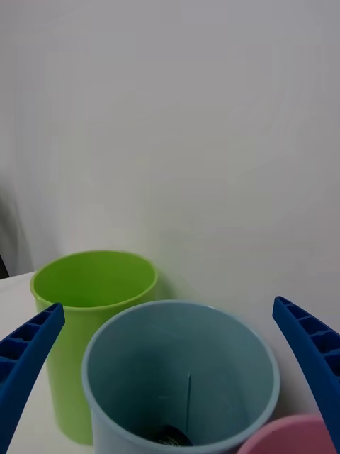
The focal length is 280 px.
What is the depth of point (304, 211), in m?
0.23
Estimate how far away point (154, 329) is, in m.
0.32
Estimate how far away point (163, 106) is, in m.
0.36
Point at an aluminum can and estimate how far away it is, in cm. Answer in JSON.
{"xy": [171, 434], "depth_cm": 35.2}
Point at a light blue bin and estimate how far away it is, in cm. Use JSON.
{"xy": [106, 398], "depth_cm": 28.8}
